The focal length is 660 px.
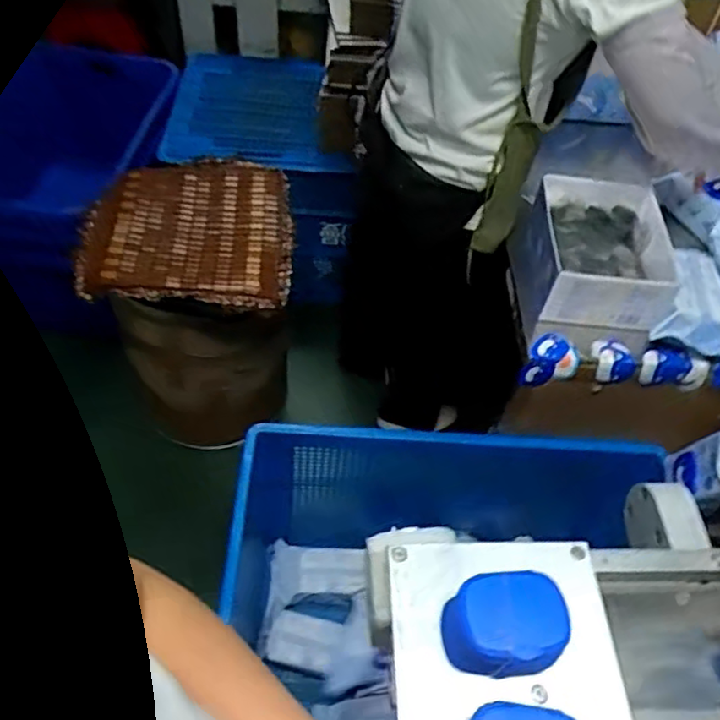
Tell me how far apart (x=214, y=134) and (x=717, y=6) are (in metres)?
1.154

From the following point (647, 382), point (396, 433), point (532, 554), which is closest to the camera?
point (532, 554)

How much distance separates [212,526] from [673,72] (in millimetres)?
1356

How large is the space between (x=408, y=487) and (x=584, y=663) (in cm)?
77.8

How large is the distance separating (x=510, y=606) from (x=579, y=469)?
80.8cm

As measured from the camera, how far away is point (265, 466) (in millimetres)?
1232

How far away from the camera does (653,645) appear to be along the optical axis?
1.947 ft

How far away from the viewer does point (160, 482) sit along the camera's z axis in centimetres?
166.8

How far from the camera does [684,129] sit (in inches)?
40.19

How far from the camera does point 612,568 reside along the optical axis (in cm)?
58.9

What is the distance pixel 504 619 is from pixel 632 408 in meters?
1.100

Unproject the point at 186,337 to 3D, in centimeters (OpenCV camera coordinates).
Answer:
(-34.4, -4.4, 130.8)

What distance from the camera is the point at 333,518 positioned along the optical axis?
4.455 feet

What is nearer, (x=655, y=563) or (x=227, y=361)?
(x=655, y=563)

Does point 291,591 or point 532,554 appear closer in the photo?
point 532,554

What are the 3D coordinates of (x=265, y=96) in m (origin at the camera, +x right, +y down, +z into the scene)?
(-0.227, -0.633, 1.587)

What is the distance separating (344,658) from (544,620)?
0.918m

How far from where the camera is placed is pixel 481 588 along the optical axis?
1.639 feet

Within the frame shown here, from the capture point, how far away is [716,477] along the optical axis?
3.471ft

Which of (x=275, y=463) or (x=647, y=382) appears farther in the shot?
(x=275, y=463)

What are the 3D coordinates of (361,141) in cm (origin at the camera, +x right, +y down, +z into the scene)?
(0.3, -43.1, 130.3)

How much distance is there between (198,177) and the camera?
1.340 m

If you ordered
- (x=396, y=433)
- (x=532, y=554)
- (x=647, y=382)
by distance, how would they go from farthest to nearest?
(x=396, y=433) → (x=647, y=382) → (x=532, y=554)
